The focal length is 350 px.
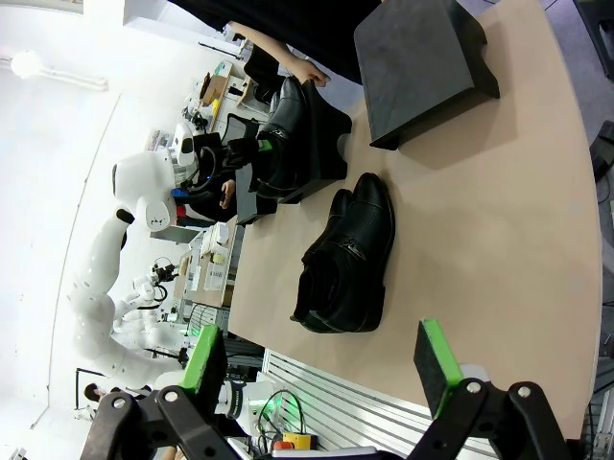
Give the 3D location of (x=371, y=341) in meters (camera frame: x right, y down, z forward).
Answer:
(0.099, 0.163, 0.515)

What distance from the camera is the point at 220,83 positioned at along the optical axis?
15.587 feet

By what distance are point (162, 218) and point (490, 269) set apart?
1.902 feet

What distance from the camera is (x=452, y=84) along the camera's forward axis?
386 mm

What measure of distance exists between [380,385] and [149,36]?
5.054m

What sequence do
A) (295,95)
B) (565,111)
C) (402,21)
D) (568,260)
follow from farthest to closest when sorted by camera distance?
(295,95)
(402,21)
(565,111)
(568,260)

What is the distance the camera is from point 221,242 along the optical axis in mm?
2320

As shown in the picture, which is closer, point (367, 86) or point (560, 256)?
point (560, 256)

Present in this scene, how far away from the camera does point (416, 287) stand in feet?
1.515

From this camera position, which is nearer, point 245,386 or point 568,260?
point 568,260

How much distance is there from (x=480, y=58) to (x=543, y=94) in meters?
0.108

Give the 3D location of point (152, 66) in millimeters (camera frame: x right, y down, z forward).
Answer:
(-2372, -2593, 4460)

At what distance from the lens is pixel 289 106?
2.388 ft

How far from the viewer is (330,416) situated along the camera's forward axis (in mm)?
777

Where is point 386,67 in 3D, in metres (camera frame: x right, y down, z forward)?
(0.125, -0.271, 0.499)

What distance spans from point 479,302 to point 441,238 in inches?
4.35

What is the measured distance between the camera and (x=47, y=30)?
3216 mm

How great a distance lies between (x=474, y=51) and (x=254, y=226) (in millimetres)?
971

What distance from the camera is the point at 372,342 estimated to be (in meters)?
0.515

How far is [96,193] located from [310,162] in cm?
485.5

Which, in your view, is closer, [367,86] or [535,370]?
[535,370]

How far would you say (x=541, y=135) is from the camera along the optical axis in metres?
0.323

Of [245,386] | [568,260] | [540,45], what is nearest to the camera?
[568,260]
